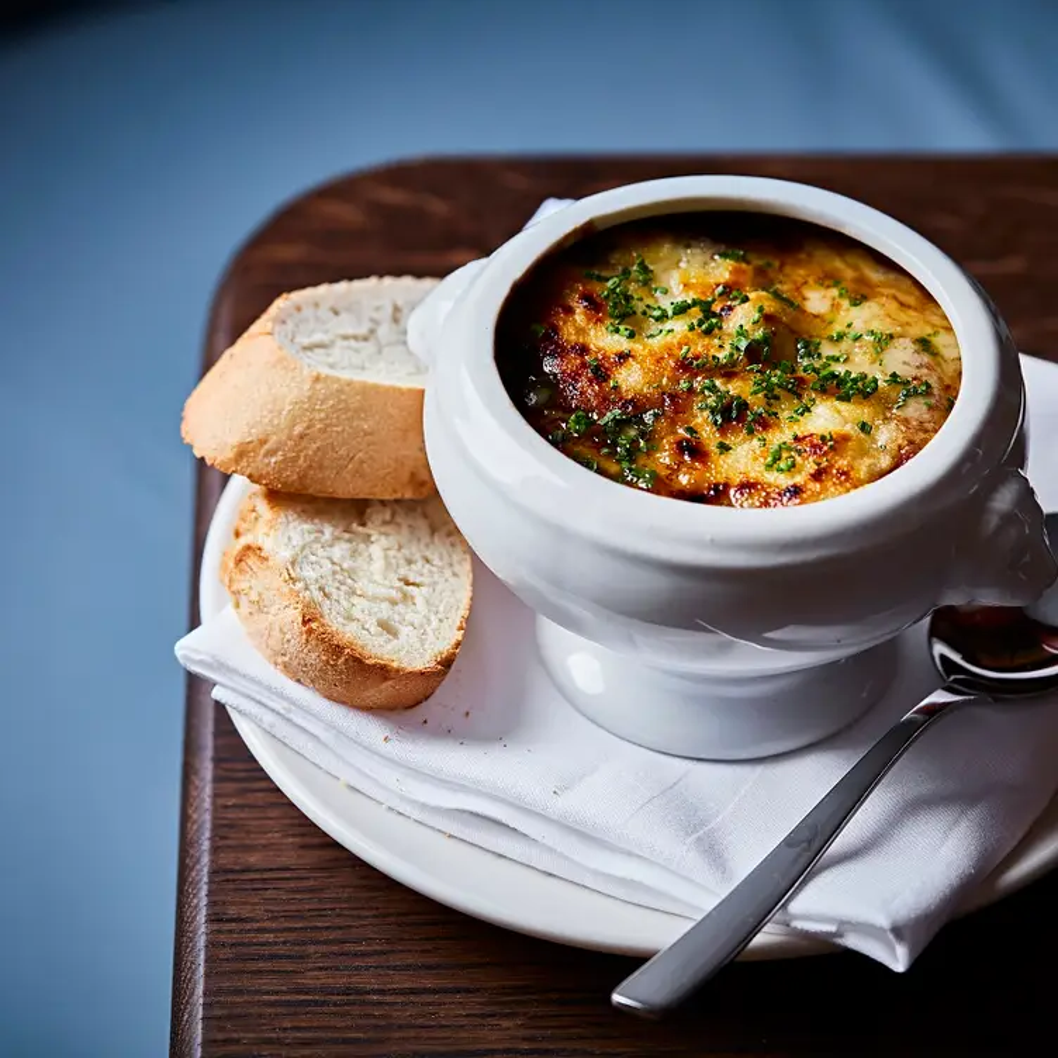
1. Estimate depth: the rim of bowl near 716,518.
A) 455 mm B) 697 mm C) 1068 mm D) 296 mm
A)
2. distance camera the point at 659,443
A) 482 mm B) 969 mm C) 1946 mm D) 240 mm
A)
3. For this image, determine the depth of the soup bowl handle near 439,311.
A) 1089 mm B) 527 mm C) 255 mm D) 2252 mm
B)
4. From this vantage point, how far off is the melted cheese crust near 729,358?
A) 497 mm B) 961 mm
A)
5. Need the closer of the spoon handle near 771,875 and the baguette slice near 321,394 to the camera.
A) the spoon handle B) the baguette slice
A)
